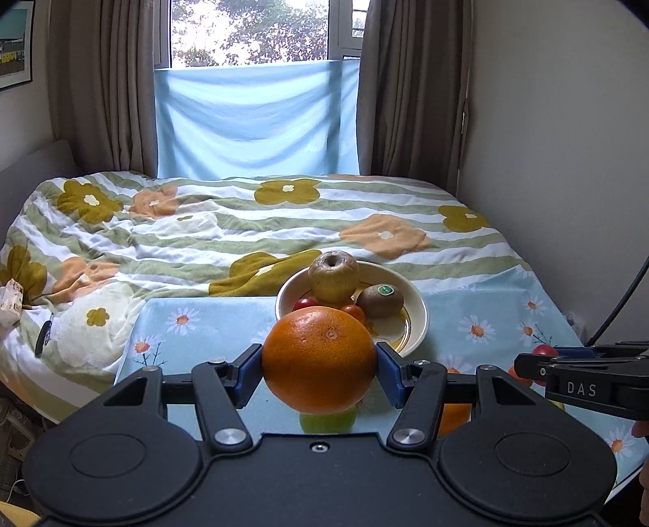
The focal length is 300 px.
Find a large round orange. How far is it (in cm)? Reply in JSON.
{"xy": [319, 357], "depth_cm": 12.3}
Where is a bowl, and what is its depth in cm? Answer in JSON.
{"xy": [404, 330], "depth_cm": 38.8}
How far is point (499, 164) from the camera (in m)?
1.076
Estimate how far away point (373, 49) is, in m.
1.094
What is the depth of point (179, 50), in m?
1.122
